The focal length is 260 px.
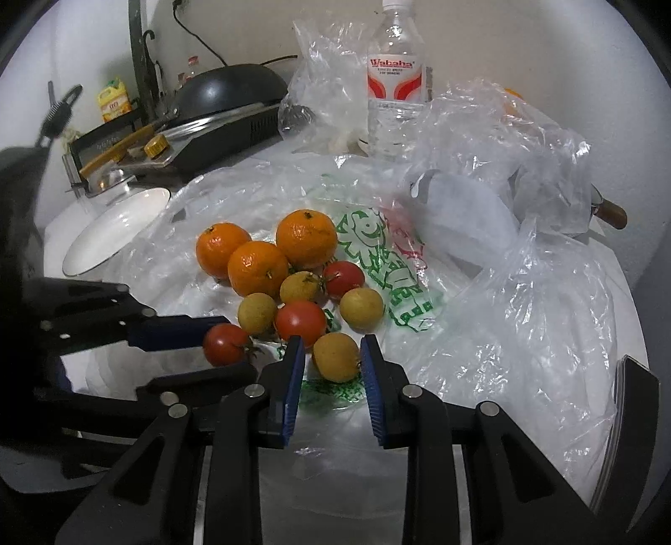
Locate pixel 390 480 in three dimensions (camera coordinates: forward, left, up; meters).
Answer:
(0.088, -0.027, -0.094)

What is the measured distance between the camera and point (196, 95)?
36.9 centimetres

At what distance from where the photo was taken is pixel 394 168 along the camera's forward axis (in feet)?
0.526

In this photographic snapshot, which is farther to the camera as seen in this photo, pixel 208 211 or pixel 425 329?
pixel 208 211

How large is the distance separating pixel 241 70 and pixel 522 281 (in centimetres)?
58.6

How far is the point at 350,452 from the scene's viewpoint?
0.100 meters

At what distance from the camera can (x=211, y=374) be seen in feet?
0.322

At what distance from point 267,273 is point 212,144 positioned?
334 mm

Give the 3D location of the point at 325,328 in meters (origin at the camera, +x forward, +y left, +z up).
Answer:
(0.141, 0.004, -0.030)

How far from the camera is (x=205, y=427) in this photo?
63 mm

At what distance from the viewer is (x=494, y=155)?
0.442 feet

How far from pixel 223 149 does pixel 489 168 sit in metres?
0.424

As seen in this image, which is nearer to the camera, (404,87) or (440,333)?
(440,333)

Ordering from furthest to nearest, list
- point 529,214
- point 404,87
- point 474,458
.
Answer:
point 404,87 → point 529,214 → point 474,458

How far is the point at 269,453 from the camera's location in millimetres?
101

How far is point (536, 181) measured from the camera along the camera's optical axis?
119 mm

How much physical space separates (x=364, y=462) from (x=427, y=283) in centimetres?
11.5

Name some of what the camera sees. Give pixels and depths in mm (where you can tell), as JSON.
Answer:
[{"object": "crumpled printed plastic bag", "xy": [390, 277], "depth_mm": 169}, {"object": "tabletop", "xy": [621, 294]}, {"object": "yellow fruit", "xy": [336, 356], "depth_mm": 118}, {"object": "water bottle", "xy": [394, 84]}]
